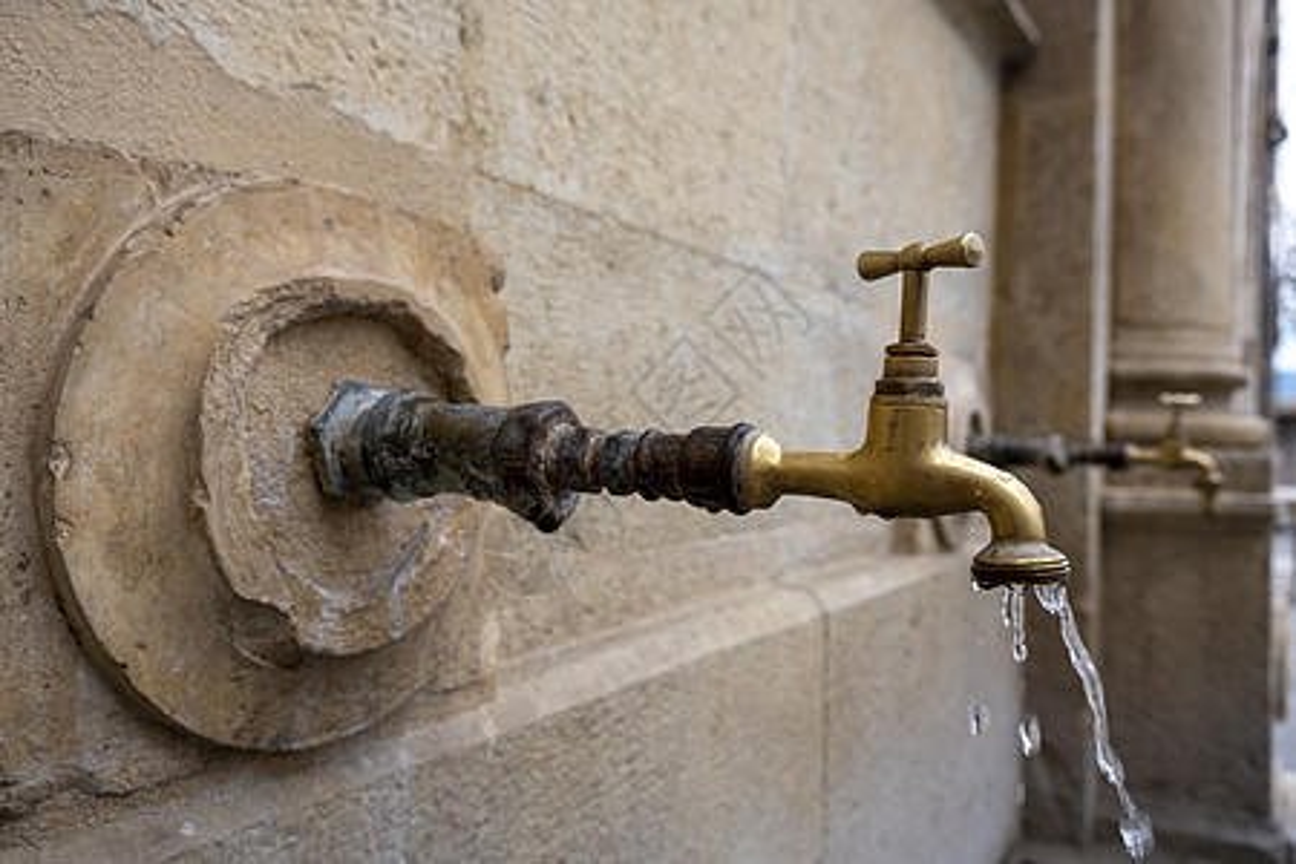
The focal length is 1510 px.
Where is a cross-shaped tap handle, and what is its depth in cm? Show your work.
Location: (920, 275)
Edges: (865, 280), (974, 234)
Size in the image = √((974 - 865)² + (280 - 234)²) = 118 px
Actual size ≈ 4.7 cm
Distance from the camera = focal length · actual size / size in the image = 1510 · 4.7 / 118 = 60.1 cm
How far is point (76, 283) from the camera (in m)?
0.519
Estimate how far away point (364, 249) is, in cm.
61.6
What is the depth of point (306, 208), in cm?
59.2
